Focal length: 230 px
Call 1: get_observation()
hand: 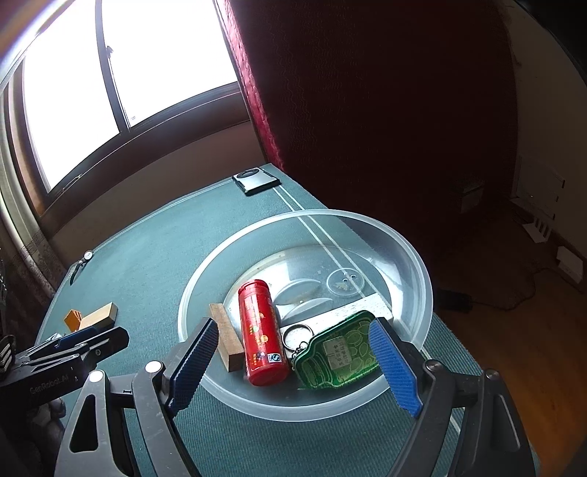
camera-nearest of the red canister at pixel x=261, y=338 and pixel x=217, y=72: the red canister at pixel x=261, y=338
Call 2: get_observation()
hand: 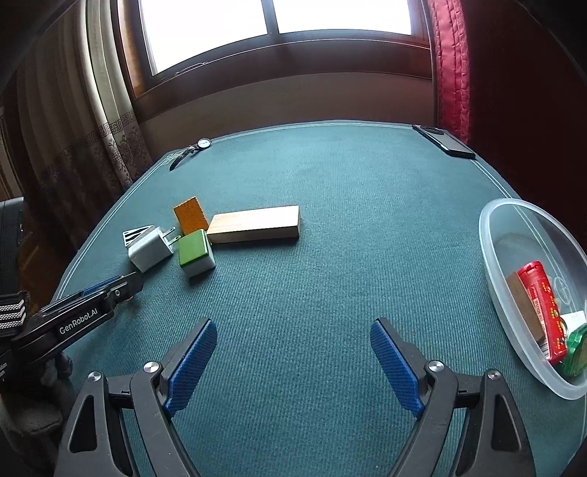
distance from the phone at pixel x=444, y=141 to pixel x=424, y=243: 31.5 cm
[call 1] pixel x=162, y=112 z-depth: 59.5 cm
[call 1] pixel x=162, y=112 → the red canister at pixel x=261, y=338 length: 87.3 cm
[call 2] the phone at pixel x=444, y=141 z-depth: 33.0 cm
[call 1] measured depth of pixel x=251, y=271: 26.2 cm
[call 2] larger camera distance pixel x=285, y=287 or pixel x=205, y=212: pixel x=205, y=212
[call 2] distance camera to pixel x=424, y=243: 18.3 cm
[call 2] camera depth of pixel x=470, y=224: 19.1 cm
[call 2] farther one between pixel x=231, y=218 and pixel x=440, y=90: pixel x=440, y=90
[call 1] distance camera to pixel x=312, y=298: 21.2 cm
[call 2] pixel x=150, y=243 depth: 19.3 cm
